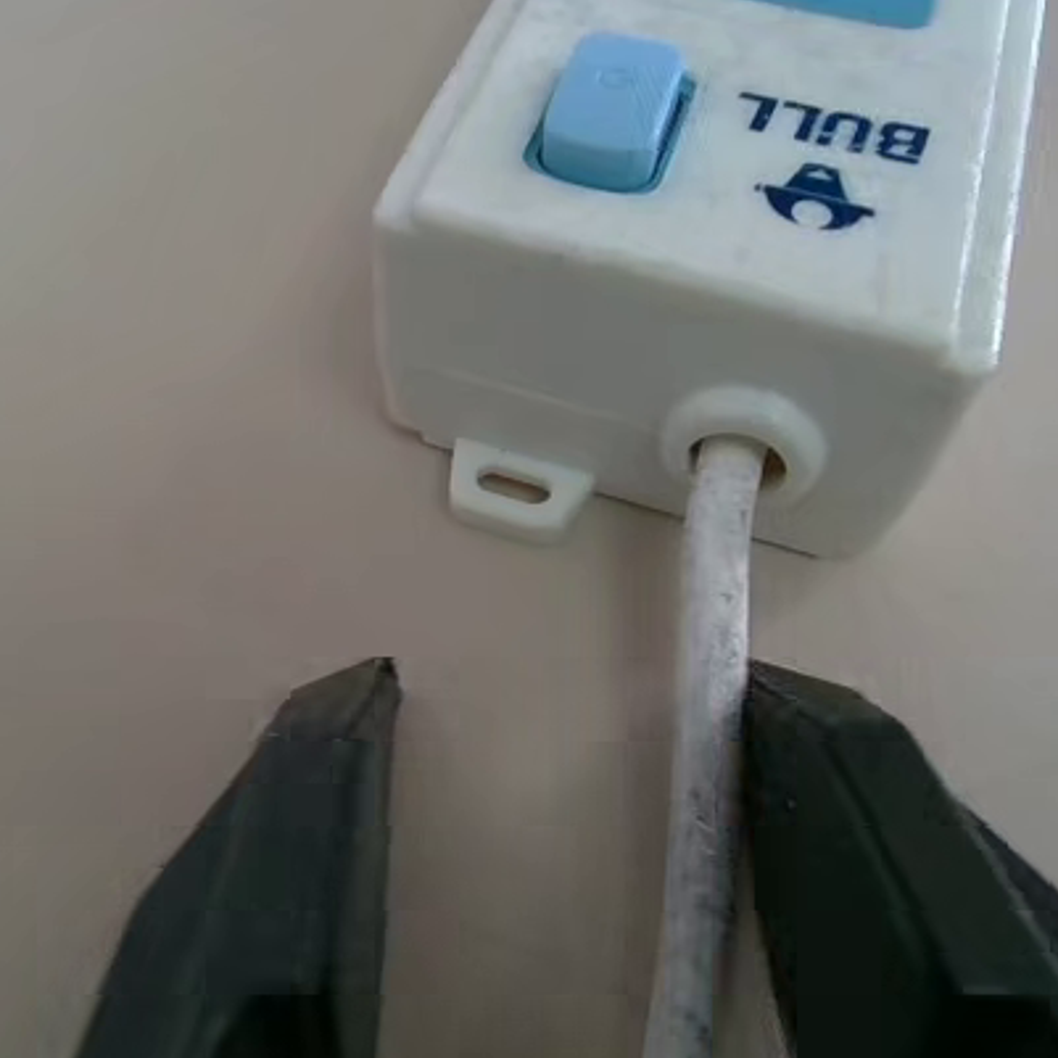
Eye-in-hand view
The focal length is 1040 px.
Which side edge of the image, right or left, would the white charger @ (689,212) reach first if pushed sideways along the shortest route out?
1) left
2) right
2)
To back away from the white charger @ (689,212), should the gripper move toward the right or left side of the image?
1) right
2) left
2)
